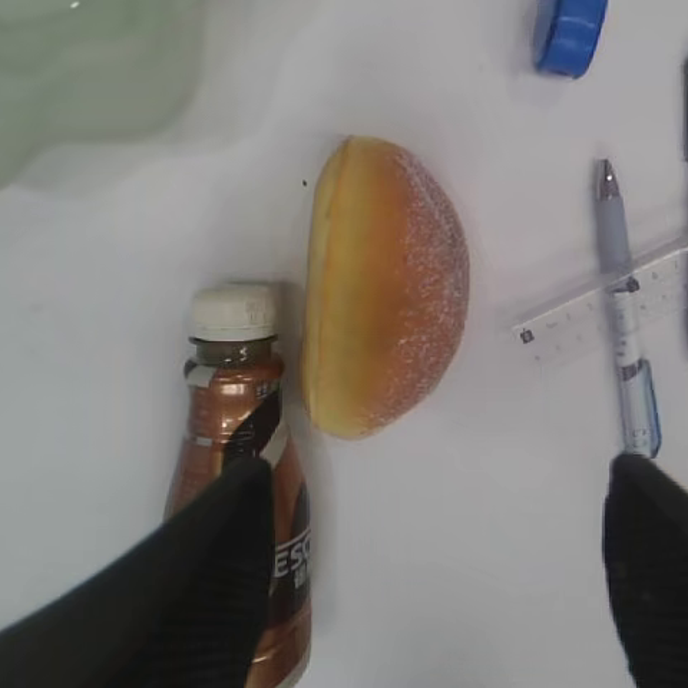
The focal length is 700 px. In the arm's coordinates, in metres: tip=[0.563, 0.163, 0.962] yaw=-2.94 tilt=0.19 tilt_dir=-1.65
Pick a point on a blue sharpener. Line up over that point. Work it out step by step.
Blue sharpener: at (571, 32)
Spot straight below the gripper: (417, 343)
Error right in the image ~ 0.056 m
Error up in the image ~ 0.110 m
Image right, in the arm's axes = (cos(yaw), sin(yaw)) = (cos(-2.94), sin(-2.94)) = (-0.980, -0.200)
Image up, in the arm's axes = (-sin(yaw), cos(yaw)) = (0.200, -0.980)
Move = error right * image right + error up * image up = 0.056 * (-0.980, -0.200) + 0.110 * (0.200, -0.980) = (-0.033, -0.119) m
Target = tip + move = (0.563, 0.163) + (-0.033, -0.119) = (0.530, 0.044) m
Length of the move = sqrt((-0.033)**2 + (-0.119)**2) = 0.123 m
Already lined up (within 0.02 m)? 0.123 >= 0.02, so no
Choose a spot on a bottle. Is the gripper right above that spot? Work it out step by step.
Bottle: at (242, 416)
Spot straight below the gripper: (417, 343)
Error right in the image ~ -0.065 m
Error up in the image ~ -0.032 m
Image right, in the arm's axes = (cos(yaw), sin(yaw)) = (cos(-2.94), sin(-2.94)) = (-0.980, -0.200)
Image up, in the arm's axes = (-sin(yaw), cos(yaw)) = (0.200, -0.980)
Move = error right * image right + error up * image up = -0.065 * (-0.980, -0.200) + (-0.032) * (0.200, -0.980) = (0.057, 0.044) m
Target = tip + move = (0.563, 0.163) + (0.057, 0.044) = (0.620, 0.207) m
Length of the move = sqrt(0.057**2 + 0.044**2) = 0.072 m
Lined up (within 0.02 m)? 0.072 >= 0.02, so no
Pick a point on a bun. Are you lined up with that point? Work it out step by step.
Bun: at (386, 287)
Spot straight below the gripper: (417, 343)
Error right in the image ~ -0.011 m
Error up in the image ~ 0.020 m
Image right, in the arm's axes = (cos(yaw), sin(yaw)) = (cos(-2.94), sin(-2.94)) = (-0.980, -0.200)
Image up, in the arm's axes = (-sin(yaw), cos(yaw)) = (0.200, -0.980)
Move = error right * image right + error up * image up = -0.011 * (-0.980, -0.200) + 0.020 * (0.200, -0.980) = (0.015, -0.017) m
Target = tip + move = (0.563, 0.163) + (0.015, -0.017) = (0.578, 0.146) m
Length of the move = sqrt(0.015**2 + (-0.017)**2) = 0.023 m
Lined up (within 0.02 m)? 0.023 >= 0.02, so no
